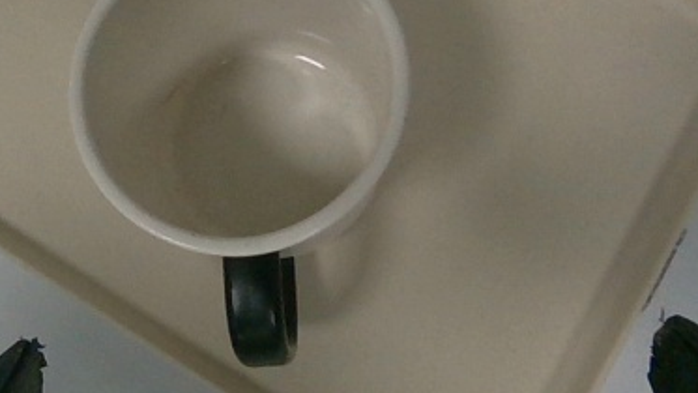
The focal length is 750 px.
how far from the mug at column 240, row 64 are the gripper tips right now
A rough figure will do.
That's about 8 inches.
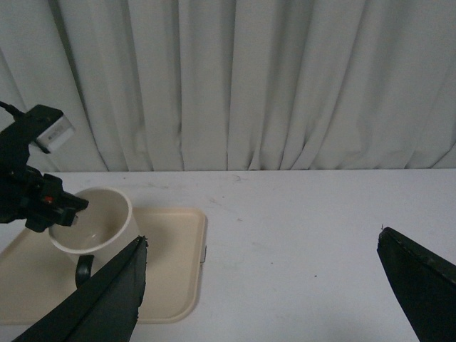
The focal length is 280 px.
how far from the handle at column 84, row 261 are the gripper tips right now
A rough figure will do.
That's about 12 inches.
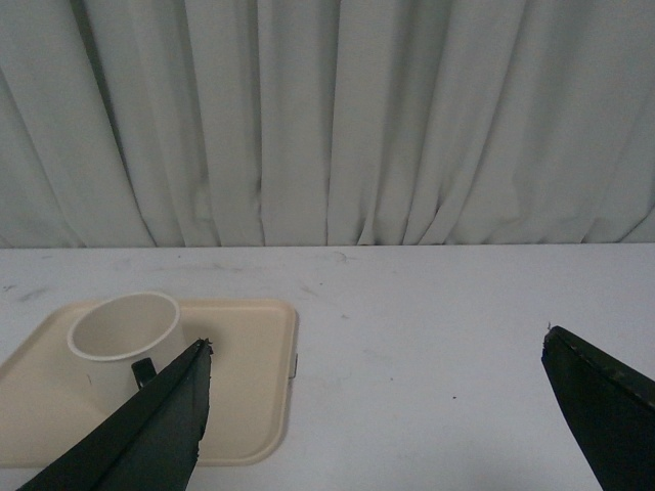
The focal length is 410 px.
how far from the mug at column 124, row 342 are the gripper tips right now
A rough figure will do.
That's about 16 inches.
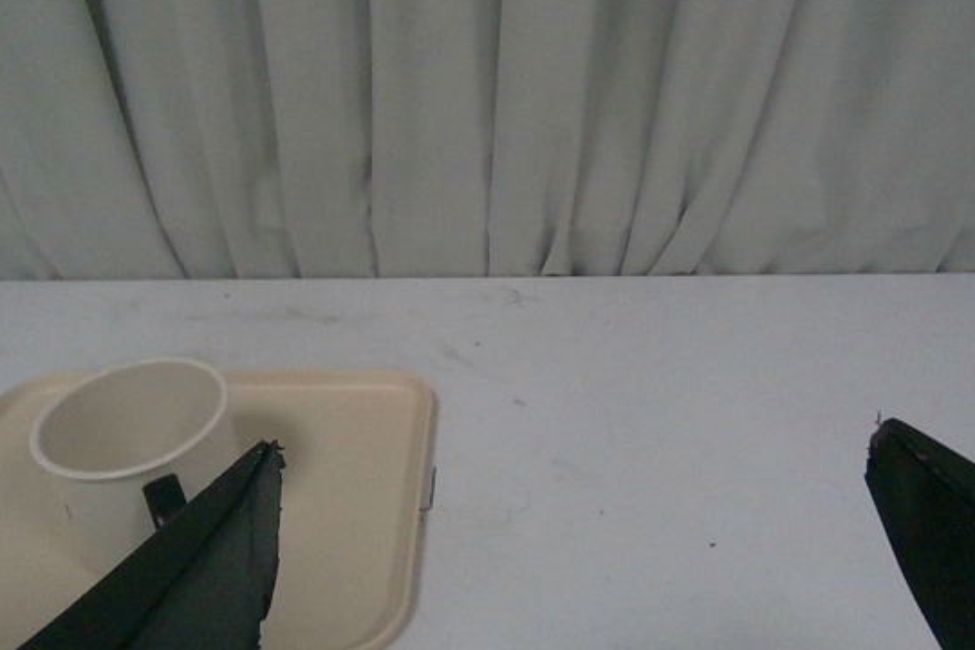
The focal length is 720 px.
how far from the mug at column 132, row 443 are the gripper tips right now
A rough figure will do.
That's about 16 inches.
